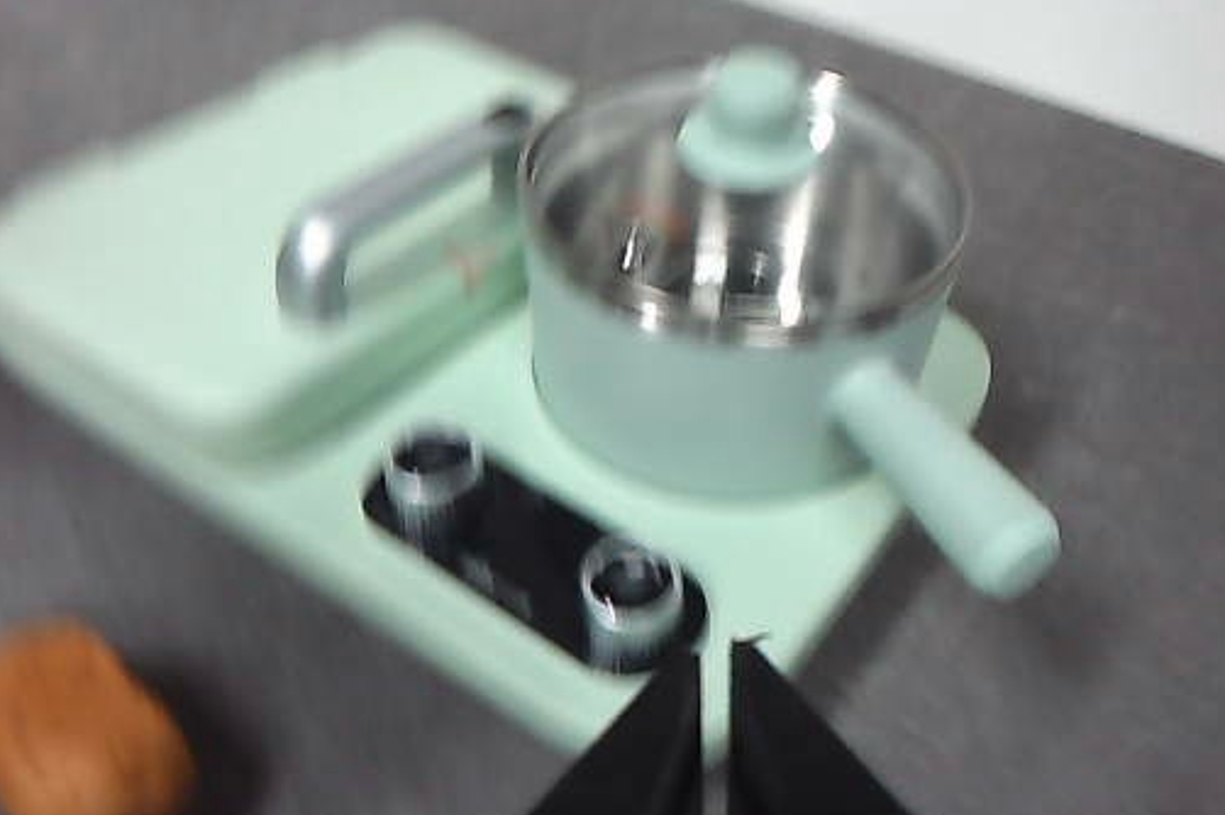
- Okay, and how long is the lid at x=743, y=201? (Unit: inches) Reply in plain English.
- At its longest, the lid at x=743, y=201 measures roughly 5.9 inches.
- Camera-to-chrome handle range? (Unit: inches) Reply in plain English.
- Looking through the camera, the chrome handle is about 15.0 inches away.
